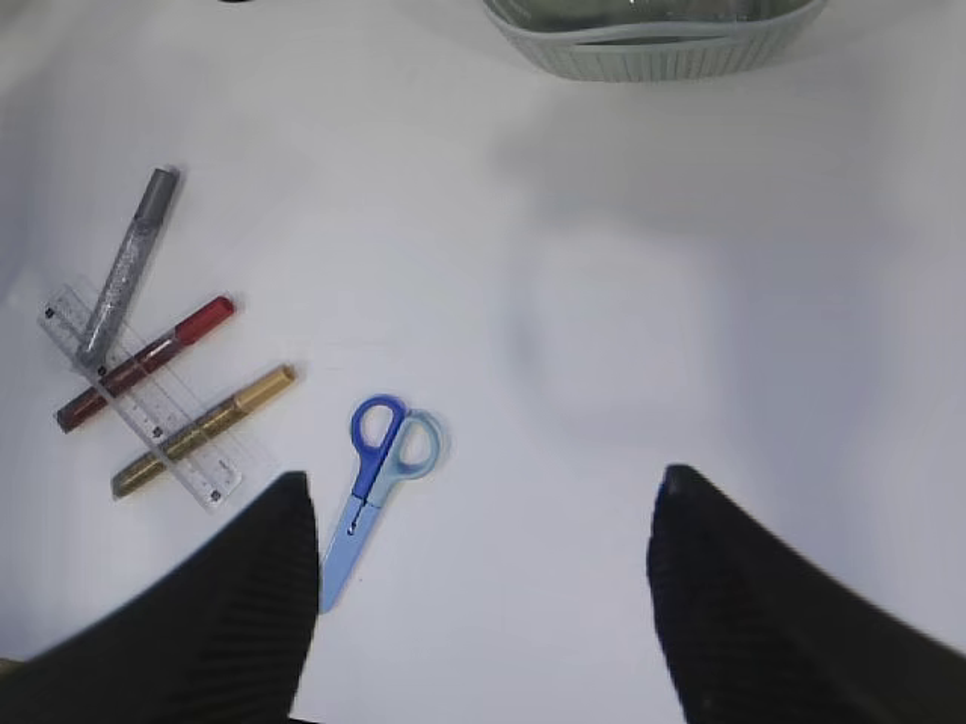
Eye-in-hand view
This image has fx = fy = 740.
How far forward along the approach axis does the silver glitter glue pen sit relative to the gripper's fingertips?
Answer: 313 mm.
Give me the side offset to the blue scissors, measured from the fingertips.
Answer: 47 mm left.
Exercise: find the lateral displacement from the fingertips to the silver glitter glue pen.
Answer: 208 mm left.
